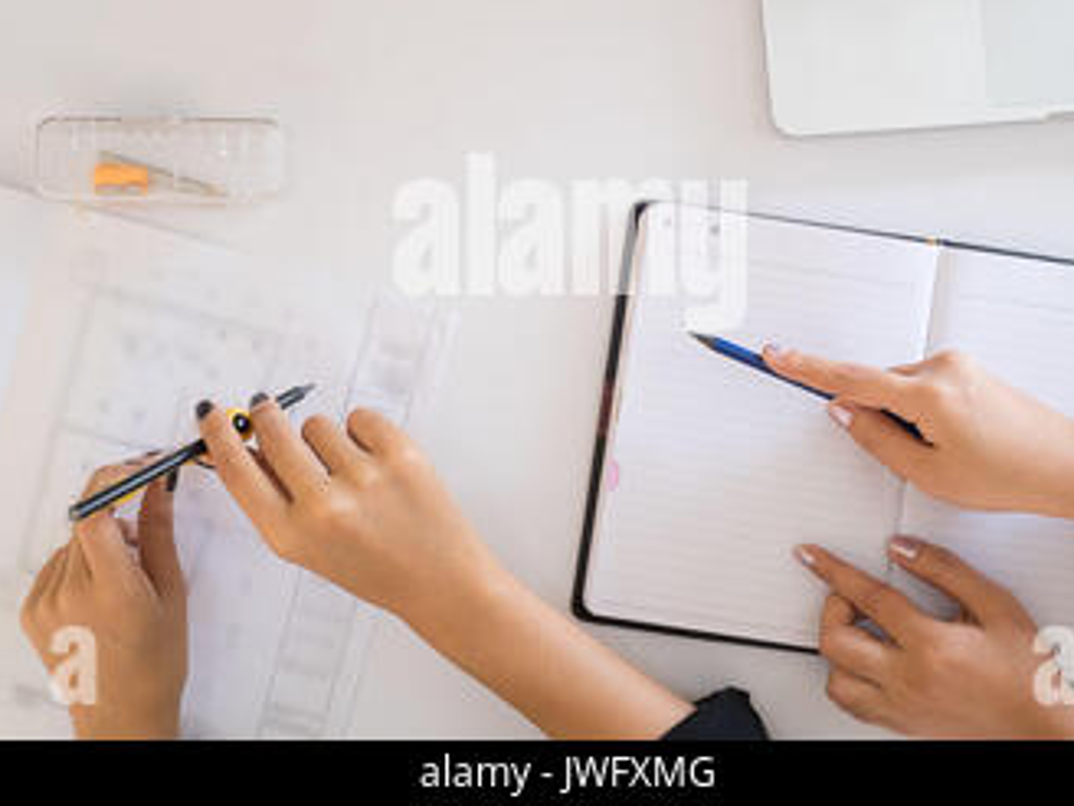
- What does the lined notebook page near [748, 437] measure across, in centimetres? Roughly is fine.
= 15
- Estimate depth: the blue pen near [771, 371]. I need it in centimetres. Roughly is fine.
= 101
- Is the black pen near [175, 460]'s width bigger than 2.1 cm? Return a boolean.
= False
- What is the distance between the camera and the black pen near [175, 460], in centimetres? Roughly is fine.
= 97
